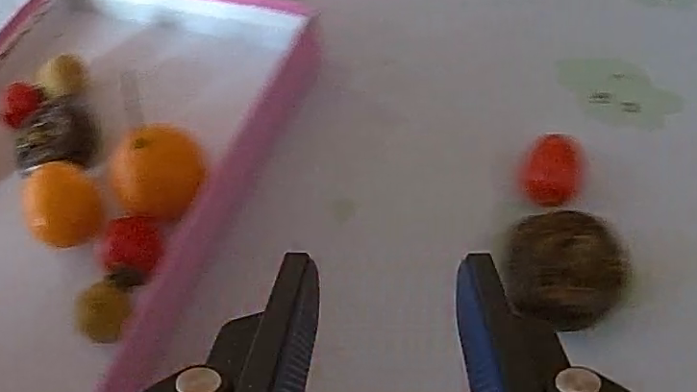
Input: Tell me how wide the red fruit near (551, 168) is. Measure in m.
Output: 0.025
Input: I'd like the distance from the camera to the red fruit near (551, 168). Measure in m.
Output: 0.233
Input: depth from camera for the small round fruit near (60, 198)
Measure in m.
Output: 0.216
